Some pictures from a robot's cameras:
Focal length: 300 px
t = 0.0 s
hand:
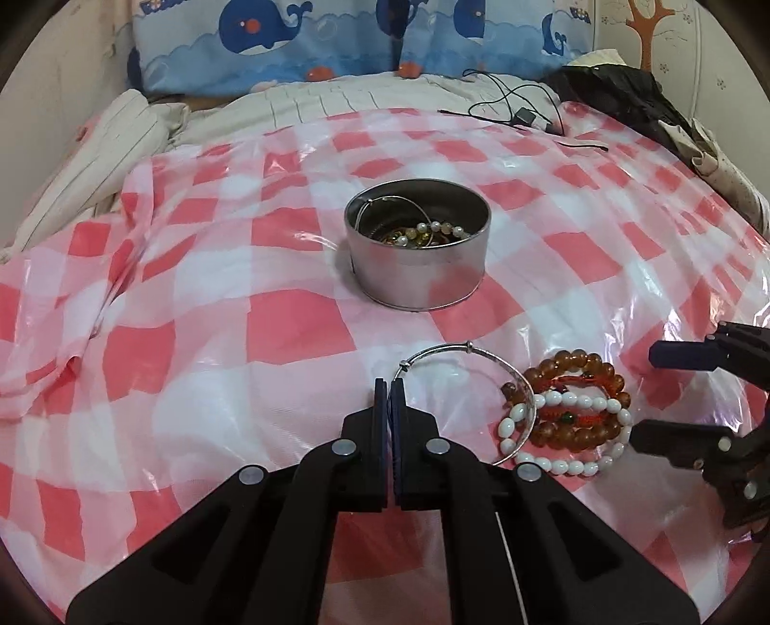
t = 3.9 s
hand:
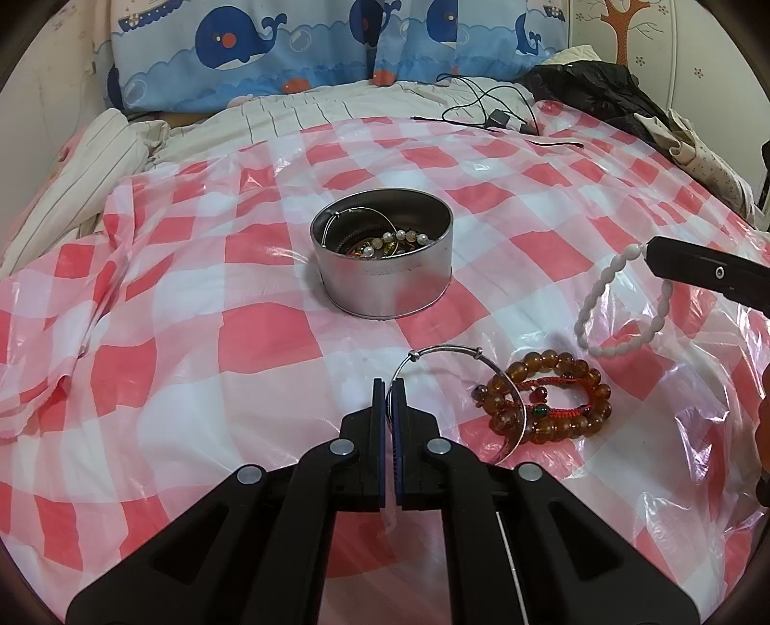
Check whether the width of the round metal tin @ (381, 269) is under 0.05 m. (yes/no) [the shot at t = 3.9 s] No
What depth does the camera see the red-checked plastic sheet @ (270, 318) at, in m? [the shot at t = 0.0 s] It's 0.150 m away.
